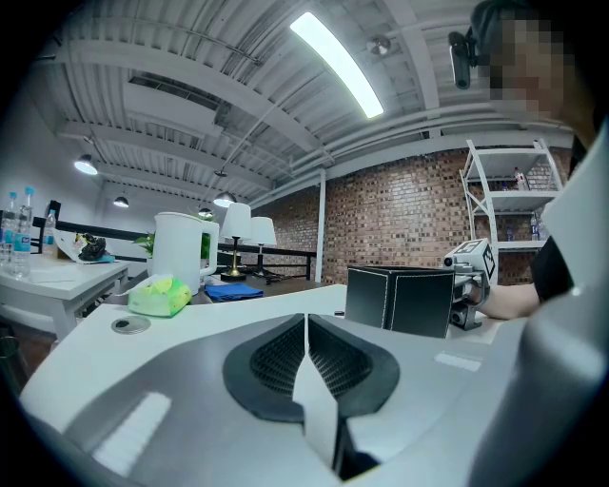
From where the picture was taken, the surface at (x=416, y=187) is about 1.8m away.
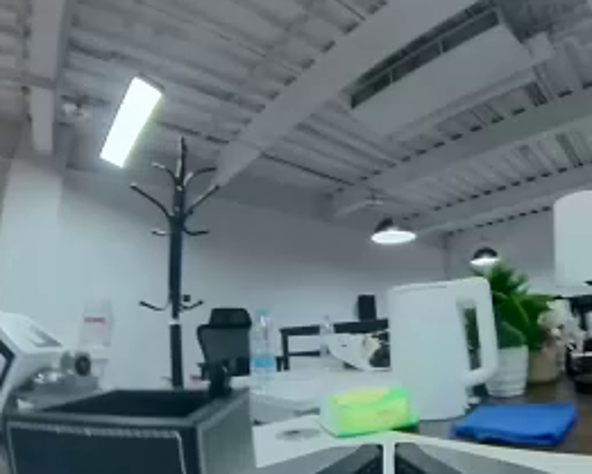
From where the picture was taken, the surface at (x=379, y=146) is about 4.0m away.
